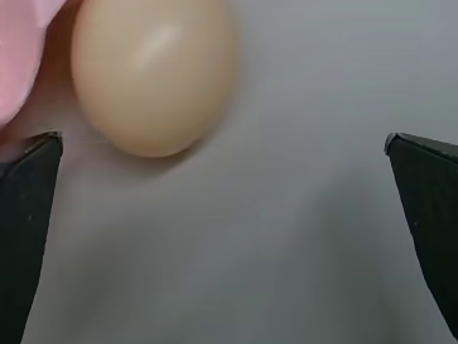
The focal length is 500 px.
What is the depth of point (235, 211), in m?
0.113
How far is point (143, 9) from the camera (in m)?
0.107
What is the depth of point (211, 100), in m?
0.113
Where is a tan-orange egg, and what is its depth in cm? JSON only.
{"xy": [157, 43], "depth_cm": 10.6}
